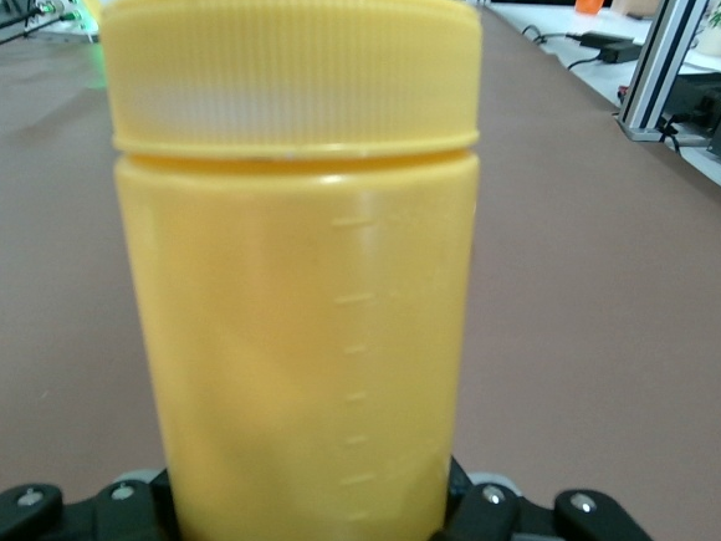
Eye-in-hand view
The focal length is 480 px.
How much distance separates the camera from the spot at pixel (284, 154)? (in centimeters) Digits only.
6.3
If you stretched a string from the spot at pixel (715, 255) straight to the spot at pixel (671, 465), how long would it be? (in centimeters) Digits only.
25.9
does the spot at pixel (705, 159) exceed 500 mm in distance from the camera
Yep.
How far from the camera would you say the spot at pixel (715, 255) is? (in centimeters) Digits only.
43.7
